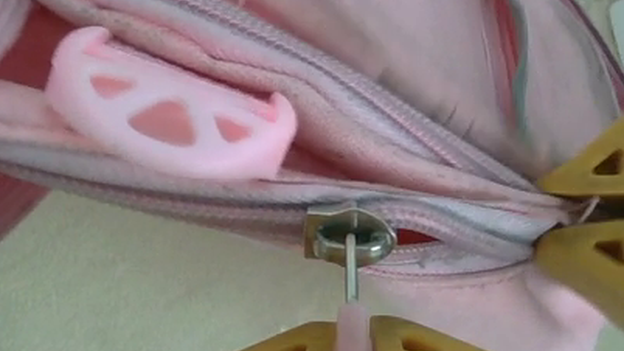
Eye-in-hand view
Which has fewer pixel columns between it and the image's left edge: the pink citrus-slice charm or the metal slider?
Answer: The pink citrus-slice charm.
If this image were shown on a transparent display and viewed from its back, is the metal slider to the right or left of the pink citrus-slice charm?
Answer: Left.
Trimming the picture strip by strip from its top, does the metal slider survive longer than the pink citrus-slice charm?
Answer: Yes.
Zoomed in at the top of this image and scrolling down, which of the pink citrus-slice charm or the metal slider comes into view first?
Answer: The pink citrus-slice charm.
